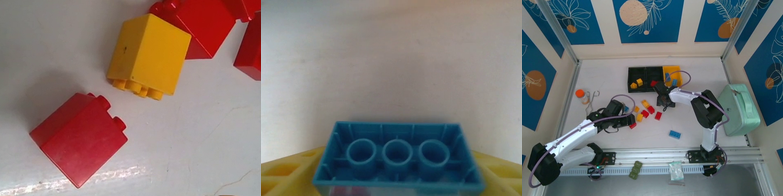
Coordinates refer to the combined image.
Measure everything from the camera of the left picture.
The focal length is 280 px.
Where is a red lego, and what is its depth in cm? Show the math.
Pixel: (79, 139)
Opposite edges: (52, 161), (108, 111)
Apparent span = √((108 − 52)² + (161 − 111)²) = 75 px
True span ≈ 3.8 cm
Distance = focal length × true span / apparent span = 280 × 3.8 / 75 = 14.2 cm
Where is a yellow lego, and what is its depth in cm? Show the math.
Pixel: (148, 55)
Opposite edges: (137, 94), (160, 19)
Apparent span = √((160 − 137)² + (94 − 19)²) = 78 px
True span ≈ 4.4 cm
Distance = focal length × true span / apparent span = 280 × 4.4 / 78 = 15.8 cm
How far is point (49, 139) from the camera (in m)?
0.137
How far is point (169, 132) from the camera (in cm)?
20.7
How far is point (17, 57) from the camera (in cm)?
15.4
